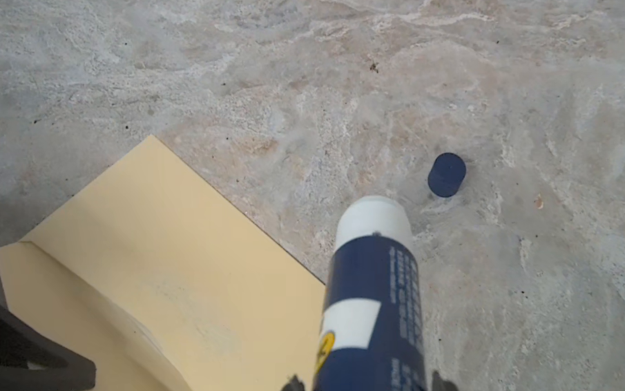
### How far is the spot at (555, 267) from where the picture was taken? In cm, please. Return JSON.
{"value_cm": 33.5}

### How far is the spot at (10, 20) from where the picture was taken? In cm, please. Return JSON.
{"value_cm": 43.2}

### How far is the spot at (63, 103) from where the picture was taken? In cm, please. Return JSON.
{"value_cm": 39.9}

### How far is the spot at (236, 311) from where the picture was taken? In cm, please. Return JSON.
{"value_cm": 33.4}

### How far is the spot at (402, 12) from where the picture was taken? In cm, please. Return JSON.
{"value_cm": 42.7}

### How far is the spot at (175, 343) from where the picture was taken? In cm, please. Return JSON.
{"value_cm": 32.9}

